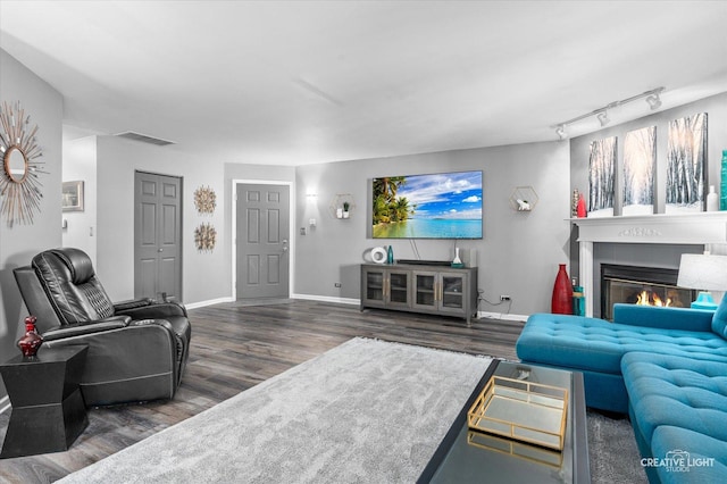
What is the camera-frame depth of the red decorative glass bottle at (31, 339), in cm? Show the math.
Opposite edges: (35, 317), (23, 357)
True size across the line of sight ~ 22.8 cm
Size in pixels = sqrt((35 - 23)**2 + (357 - 317)**2) = 42 px
Focal length ~ 390 px
Distance from the camera = focal length * true size / size in pixels = 390 * 22.8 / 42 = 211.7 cm
